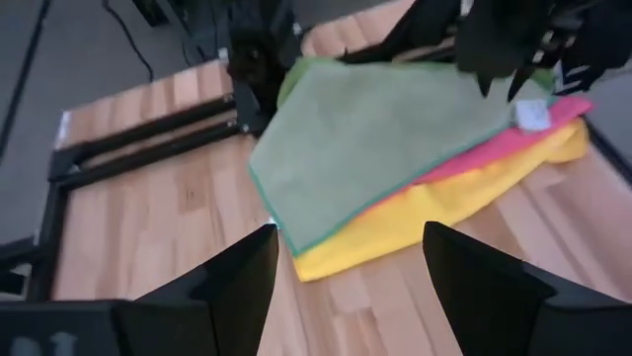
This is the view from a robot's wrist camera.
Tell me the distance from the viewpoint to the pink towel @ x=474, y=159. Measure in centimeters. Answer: About 38.2 cm.
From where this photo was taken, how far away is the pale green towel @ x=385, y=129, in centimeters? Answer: Somewhere near 40.0 cm.
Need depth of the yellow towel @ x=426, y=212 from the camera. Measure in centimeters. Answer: Depth: 36.0 cm.
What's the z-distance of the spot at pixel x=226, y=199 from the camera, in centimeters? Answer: Approximately 44.8 cm.
